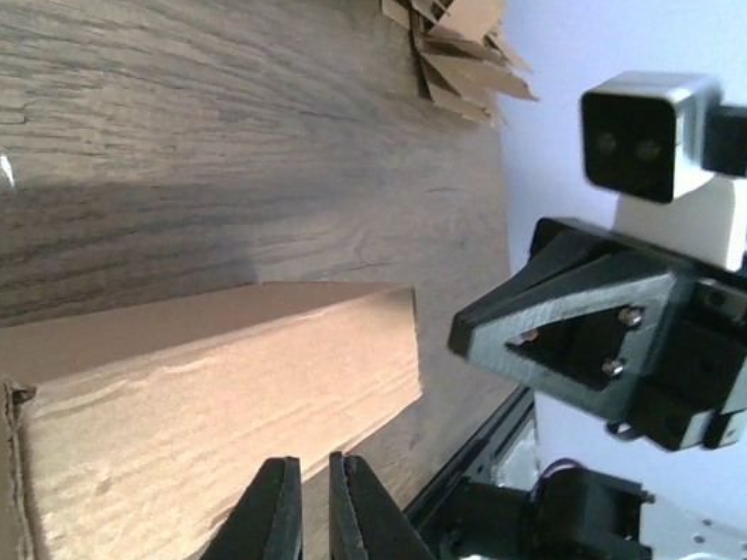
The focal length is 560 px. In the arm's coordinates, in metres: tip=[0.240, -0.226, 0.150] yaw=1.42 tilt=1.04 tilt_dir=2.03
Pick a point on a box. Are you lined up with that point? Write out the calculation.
Box: pixel (62, 457)
Where the gripper would land if it went straight down: (129, 451)
Error right in the picture: about -0.015 m
Error up in the picture: about 0.002 m
Picture right, in the arm's axes = (cos(yaw), sin(yaw)) = (cos(1.42), sin(1.42)) = (0.150, 0.989)
Picture up, in the arm's axes = (-sin(yaw), cos(yaw)) = (-0.989, 0.150)
Move = error right * picture right + error up * picture up = -0.015 * (0.150, 0.989) + 0.002 * (-0.989, 0.150) = (-0.004, -0.015) m
Target = tip + move = (0.240, -0.226) + (-0.004, -0.015) = (0.236, -0.241) m
Distance to move = sqrt((-0.004)^2 + (-0.015)^2) = 0.016 m
Lined up (within 0.02 m)? 0.016 < 0.02, so yes
